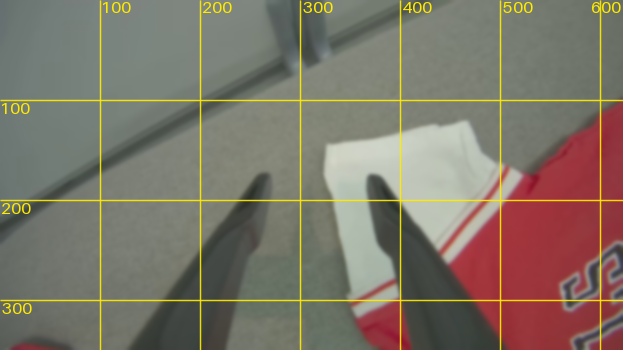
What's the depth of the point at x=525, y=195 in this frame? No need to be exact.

186 mm.

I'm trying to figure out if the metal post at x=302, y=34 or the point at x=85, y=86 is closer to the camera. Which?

The point at x=85, y=86.

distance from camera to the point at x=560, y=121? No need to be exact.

202 mm.

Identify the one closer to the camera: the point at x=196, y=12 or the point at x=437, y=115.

The point at x=437, y=115.

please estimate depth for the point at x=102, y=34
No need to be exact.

346 mm.

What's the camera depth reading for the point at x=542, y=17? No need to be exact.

241 mm.

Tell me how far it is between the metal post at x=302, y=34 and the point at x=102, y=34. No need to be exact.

357 mm.

